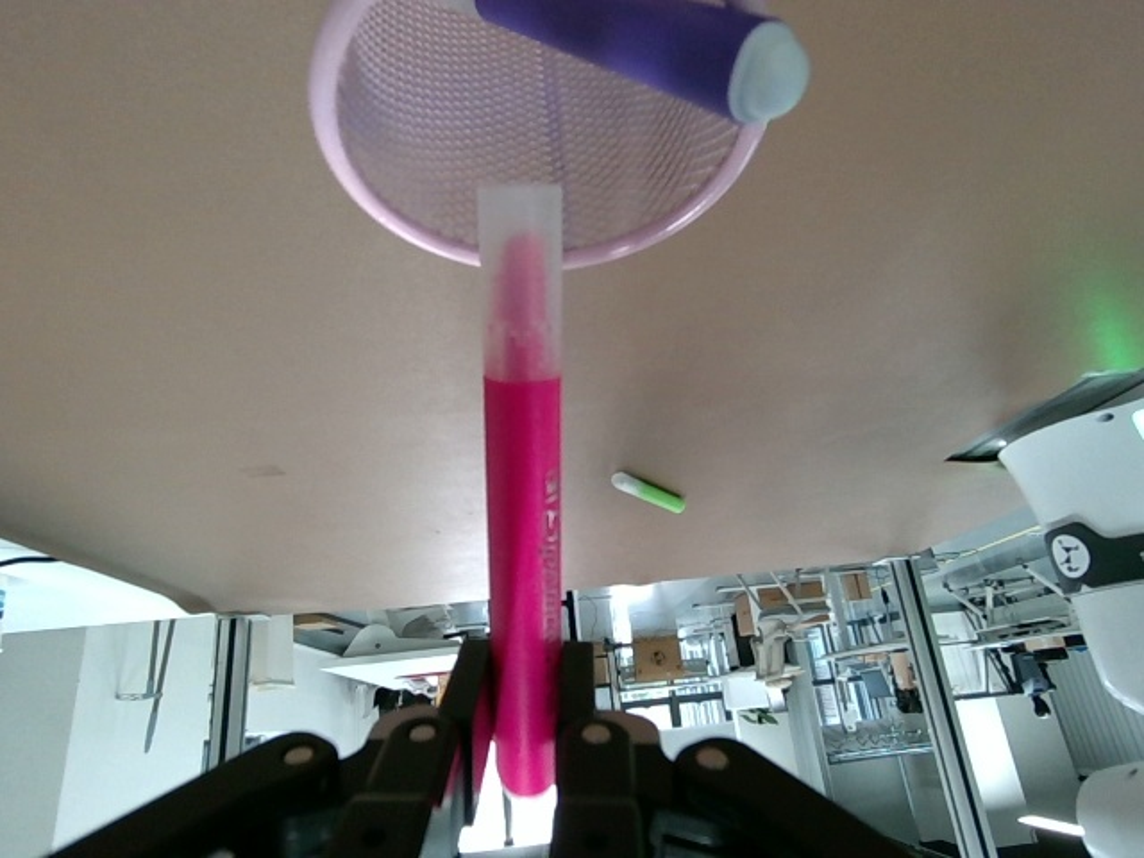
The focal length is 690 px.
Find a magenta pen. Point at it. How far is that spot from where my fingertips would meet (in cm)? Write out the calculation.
Where the fingertips would meet: pixel (531, 683), depth ≈ 16.4 cm
Magenta pen: pixel (522, 254), depth ≈ 11.5 cm
Forward = object depth - fingertip depth = 11.5 - 16.4 = -4.9 cm
Right of the fingertips ≈ 0.2 cm
Down from the fingertips ≈ -8.9 cm
Straight-line distance = √(forward² + right² + down²) = √((-4.9)² + 0.2² + (-8.9)²) = 10.2 cm
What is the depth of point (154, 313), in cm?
33.8
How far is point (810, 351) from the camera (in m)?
0.446
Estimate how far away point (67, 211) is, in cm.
27.0
